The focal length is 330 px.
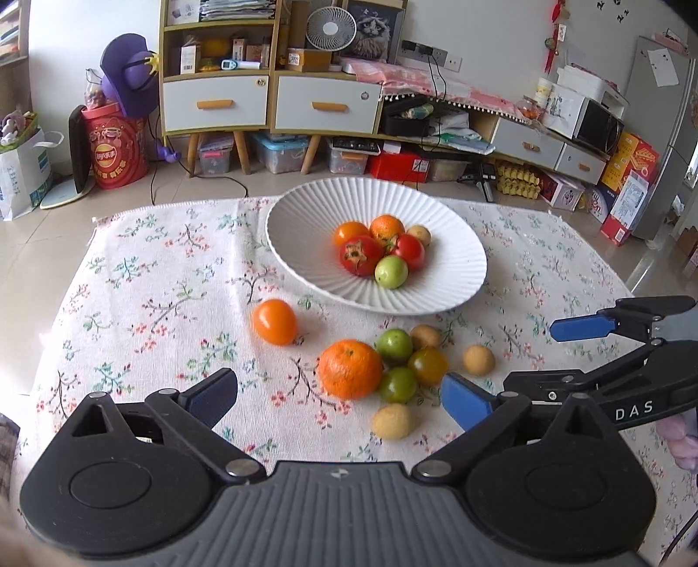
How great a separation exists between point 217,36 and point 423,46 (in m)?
0.828

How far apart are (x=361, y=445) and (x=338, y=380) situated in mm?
45

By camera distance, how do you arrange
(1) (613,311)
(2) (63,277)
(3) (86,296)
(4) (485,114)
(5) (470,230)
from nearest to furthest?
1. (1) (613,311)
2. (3) (86,296)
3. (5) (470,230)
4. (2) (63,277)
5. (4) (485,114)

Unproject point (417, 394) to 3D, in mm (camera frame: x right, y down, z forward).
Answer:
(56, 69, 223)

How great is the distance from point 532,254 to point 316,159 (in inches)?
39.67

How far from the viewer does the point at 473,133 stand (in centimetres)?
113.5

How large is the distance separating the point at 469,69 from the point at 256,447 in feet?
5.338

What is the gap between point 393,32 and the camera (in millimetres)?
973

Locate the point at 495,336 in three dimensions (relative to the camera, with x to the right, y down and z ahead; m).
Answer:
(0.142, 0.034, 0.271)

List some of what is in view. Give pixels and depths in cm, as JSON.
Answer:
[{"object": "plate", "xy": [306, 261], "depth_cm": 26.7}, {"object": "cloth", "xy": [153, 283], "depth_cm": 26.3}]

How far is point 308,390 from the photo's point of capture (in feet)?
0.707

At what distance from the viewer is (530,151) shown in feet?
3.939

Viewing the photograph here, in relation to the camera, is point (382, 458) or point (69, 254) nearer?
point (382, 458)

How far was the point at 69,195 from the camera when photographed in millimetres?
890

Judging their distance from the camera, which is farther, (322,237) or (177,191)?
(177,191)

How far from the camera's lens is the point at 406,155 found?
1153 mm

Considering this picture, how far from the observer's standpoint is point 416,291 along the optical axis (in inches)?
10.51

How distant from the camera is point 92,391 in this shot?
18.0cm
